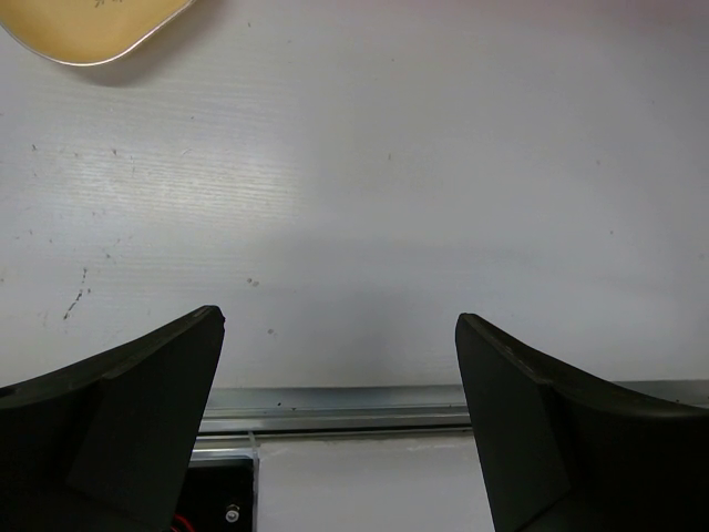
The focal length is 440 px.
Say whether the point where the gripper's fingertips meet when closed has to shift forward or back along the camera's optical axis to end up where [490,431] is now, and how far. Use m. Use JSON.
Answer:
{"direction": "back", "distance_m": 0.038}

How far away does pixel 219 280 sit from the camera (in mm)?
324

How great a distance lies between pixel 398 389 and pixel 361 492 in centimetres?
8.9

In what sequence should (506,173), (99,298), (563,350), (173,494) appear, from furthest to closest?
(563,350)
(506,173)
(99,298)
(173,494)

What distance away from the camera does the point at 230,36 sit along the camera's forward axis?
1.016ft

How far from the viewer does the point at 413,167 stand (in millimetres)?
342

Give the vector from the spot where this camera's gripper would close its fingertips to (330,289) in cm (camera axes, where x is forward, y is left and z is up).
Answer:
(19.0, 1.2, 0.1)

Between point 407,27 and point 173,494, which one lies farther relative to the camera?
point 407,27

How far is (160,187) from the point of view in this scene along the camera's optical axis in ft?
1.019

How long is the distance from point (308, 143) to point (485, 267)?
174 millimetres

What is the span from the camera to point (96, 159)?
30.2cm

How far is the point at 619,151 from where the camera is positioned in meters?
0.373

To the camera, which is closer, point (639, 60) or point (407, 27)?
point (407, 27)

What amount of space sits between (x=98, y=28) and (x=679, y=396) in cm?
57.5

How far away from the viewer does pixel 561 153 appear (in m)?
0.364

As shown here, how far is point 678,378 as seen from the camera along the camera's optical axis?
40.8 centimetres

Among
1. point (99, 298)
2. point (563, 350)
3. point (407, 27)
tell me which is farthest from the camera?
point (563, 350)

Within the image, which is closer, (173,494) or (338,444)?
(173,494)

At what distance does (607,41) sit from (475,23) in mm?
119

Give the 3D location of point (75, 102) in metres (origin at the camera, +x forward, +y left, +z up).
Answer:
(0.296, 0.192, 0.115)

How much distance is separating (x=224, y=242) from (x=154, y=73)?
0.416 feet

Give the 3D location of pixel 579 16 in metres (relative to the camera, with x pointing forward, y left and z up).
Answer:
(0.356, -0.186, 0.210)

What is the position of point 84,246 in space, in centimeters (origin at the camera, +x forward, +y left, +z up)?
(30.5, 19.1, 1.7)

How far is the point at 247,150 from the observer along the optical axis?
1.047 ft

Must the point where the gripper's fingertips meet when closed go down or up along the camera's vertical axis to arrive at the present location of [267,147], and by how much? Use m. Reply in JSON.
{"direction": "up", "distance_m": 0.107}

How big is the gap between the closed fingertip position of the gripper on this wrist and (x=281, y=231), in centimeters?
19.2

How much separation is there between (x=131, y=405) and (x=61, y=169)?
277 millimetres
